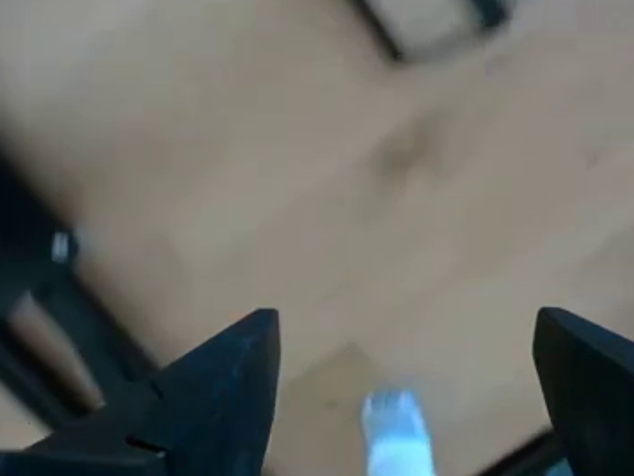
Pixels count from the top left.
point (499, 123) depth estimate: 34.7 cm
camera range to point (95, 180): 35.2 cm
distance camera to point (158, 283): 37.0 cm
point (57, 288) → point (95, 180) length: 6.8 cm
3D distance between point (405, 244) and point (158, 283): 15.9 cm
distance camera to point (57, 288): 34.8 cm
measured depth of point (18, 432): 38.3 cm
